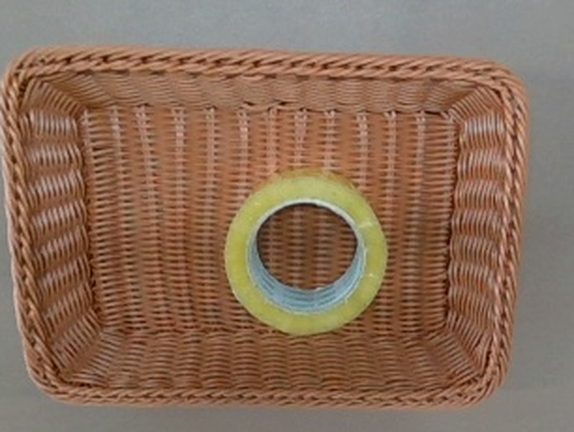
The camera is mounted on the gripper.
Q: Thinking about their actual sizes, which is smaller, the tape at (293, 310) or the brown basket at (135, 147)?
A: the tape
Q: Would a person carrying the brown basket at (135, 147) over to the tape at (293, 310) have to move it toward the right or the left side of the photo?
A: right
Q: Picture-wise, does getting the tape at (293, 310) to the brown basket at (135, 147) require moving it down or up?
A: up
